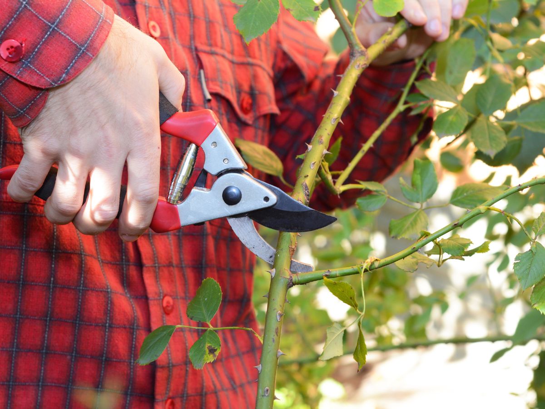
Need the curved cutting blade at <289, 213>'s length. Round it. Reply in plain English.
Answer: In the real world, the longest dimension of the curved cutting blade at <289, 213> is about 5 centimetres.
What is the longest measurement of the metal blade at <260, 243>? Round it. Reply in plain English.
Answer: A ruler laid along the metal blade at <260, 243> would read about 6 centimetres.
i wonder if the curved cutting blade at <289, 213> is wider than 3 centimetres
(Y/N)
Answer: N
